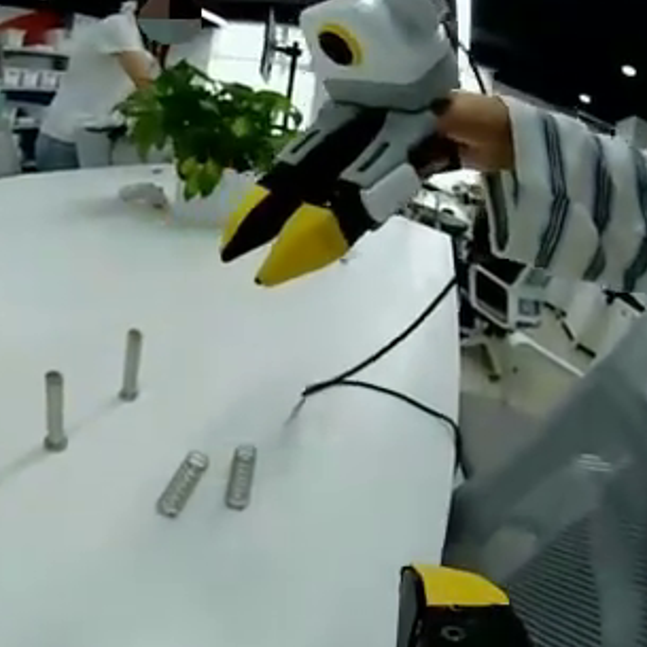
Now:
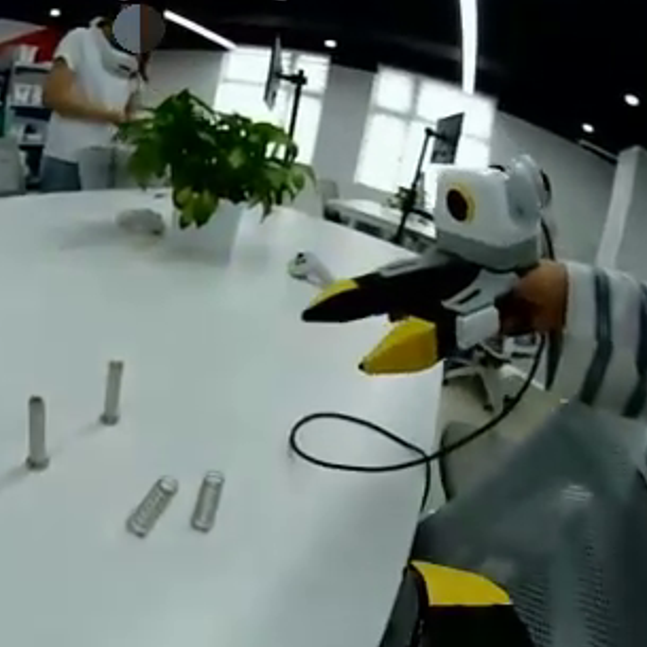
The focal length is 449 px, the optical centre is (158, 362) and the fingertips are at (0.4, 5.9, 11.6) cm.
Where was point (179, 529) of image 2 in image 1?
[211, 508]
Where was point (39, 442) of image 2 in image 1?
[57, 421]
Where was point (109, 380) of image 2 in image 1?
[127, 352]
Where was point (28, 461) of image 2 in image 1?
[46, 442]
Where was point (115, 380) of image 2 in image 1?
[134, 352]
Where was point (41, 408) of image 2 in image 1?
[59, 383]
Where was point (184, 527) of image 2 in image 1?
[217, 506]
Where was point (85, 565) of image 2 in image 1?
[113, 552]
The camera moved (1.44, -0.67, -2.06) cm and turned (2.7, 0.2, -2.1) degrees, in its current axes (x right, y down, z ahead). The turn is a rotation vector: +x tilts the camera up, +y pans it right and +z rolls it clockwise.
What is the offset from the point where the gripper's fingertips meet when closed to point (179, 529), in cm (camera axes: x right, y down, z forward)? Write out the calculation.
Match in image 1: (211, 508)
Lens distortion: small
Without the rotation = (211, 508) rotated by (-2.7, -0.2, 2.1) degrees = (204, 534)
Parallax in x = 204 − 179 = 25 px
Pixels from centre = 204 − 158 = 46 px
Depth = (focal length × move right − pixels from centre × move ahead) ÷ parallax = (449 × 1.44 − 46 × (-2.06)) ÷ 25 = (646.56 − (-94.76)) ÷ 25 = 741.32 ÷ 25 = 29.7 cm
Right of the camera ≈ 1.5 cm
Down from the camera ≈ 11.6 cm
Offset = (right, down, depth) − fingertips = (1.5, 11.6, 29.7) − (0.4, 5.9, 11.6) = (1.1, 5.7, 18.1) cm
Between the fingers? no
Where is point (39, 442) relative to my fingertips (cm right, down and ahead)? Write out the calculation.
Match in image 1: (57, 421)
Lens distortion: too large to triangulate
Depth by eye ≈ 31.0 cm
Right of the camera ≈ -8.5 cm
Down from the camera ≈ 5.7 cm
Offset = (right, down, depth) − fingertips = (-8.5, 5.7, 31.0) − (0.4, 5.9, 11.6) = (-8.9, -0.2, 19.4) cm
Between the fingers? no
